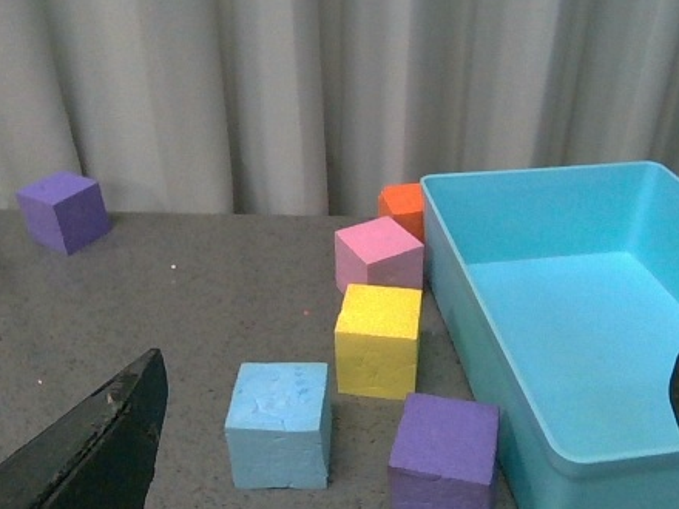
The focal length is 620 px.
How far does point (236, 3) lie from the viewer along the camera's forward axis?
2.076 feet

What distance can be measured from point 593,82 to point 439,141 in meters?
0.18

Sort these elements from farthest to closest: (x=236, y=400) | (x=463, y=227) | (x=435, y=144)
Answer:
1. (x=435, y=144)
2. (x=463, y=227)
3. (x=236, y=400)

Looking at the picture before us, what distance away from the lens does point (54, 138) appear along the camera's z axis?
0.68m

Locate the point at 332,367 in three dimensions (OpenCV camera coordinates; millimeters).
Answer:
(-5, 92, 503)

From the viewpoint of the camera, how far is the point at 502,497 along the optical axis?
396 millimetres

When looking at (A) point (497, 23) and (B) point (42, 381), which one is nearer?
(B) point (42, 381)

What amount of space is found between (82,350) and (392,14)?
1.421 ft

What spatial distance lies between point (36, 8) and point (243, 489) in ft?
1.68

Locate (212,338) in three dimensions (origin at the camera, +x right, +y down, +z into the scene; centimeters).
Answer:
(-11.0, 7.2, 53.7)

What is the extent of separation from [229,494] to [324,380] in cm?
9.7

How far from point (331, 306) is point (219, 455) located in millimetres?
182

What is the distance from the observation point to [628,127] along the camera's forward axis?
66.1 cm

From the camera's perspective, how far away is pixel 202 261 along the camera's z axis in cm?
64.0

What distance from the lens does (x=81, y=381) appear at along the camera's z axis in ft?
1.63

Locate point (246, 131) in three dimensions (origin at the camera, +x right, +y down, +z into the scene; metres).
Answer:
(-0.108, -0.142, 0.708)

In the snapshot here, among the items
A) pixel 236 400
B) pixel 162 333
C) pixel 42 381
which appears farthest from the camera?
pixel 162 333

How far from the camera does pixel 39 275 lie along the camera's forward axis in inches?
24.66

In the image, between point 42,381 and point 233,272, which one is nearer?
point 42,381

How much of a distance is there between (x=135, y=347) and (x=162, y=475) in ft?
0.46

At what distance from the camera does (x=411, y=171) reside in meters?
0.71

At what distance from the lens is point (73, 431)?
0.261ft

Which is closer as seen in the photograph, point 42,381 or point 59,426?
point 59,426
